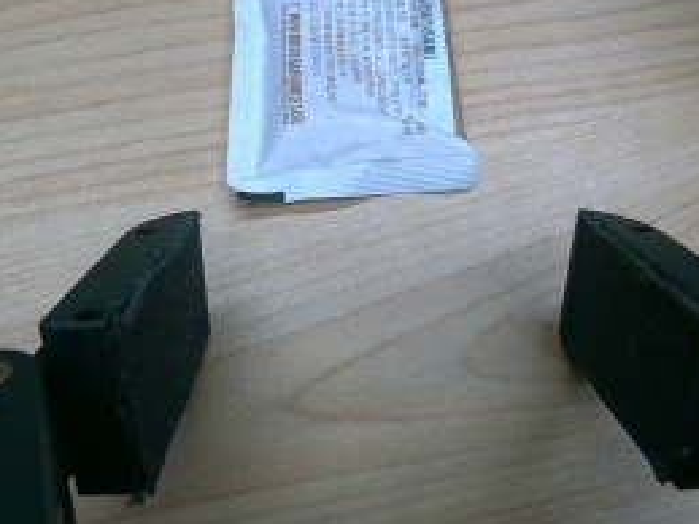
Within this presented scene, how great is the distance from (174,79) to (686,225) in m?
0.11

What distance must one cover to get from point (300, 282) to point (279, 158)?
26 millimetres

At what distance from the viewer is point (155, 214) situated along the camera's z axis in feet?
0.38

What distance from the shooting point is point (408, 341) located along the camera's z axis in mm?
104

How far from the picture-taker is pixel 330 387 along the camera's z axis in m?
0.10

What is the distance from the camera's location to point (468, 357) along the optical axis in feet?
0.34

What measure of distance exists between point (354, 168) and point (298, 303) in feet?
0.10

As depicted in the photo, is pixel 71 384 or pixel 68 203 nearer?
pixel 71 384

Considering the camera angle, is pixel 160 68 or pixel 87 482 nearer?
pixel 87 482

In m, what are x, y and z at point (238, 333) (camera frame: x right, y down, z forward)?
(-0.020, 0.013, 0.104)

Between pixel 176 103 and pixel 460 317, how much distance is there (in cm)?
7.6

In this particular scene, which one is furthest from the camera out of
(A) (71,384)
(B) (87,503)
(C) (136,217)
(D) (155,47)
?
(D) (155,47)

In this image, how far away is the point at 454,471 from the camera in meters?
0.09

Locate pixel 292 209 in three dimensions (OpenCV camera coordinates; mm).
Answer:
(-11, -10, 116)

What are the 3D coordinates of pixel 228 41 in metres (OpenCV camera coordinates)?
(-0.028, -0.051, 0.136)

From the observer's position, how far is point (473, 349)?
103mm

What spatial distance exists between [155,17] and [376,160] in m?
0.07

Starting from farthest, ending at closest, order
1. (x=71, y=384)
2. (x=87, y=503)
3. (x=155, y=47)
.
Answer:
(x=155, y=47) → (x=87, y=503) → (x=71, y=384)

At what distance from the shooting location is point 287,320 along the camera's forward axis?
0.346 ft

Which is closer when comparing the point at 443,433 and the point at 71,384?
the point at 71,384

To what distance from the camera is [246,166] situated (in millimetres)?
117

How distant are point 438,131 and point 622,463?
0.227ft

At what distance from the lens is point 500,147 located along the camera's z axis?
12.3cm
